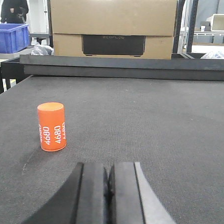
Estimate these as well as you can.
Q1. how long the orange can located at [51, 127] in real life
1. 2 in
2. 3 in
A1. 2

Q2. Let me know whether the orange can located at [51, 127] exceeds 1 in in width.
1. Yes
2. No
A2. 1

